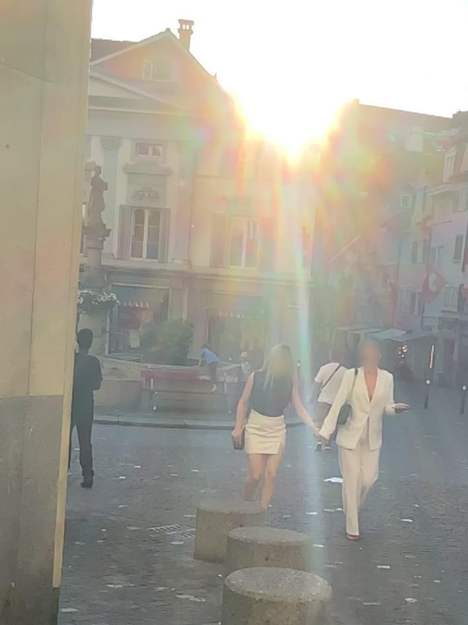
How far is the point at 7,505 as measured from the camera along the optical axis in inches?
160

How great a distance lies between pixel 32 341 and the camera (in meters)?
4.18

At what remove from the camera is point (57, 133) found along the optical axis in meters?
4.20

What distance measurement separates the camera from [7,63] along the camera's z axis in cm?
385

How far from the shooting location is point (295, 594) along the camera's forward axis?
451 cm

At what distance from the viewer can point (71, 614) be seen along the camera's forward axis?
476 cm
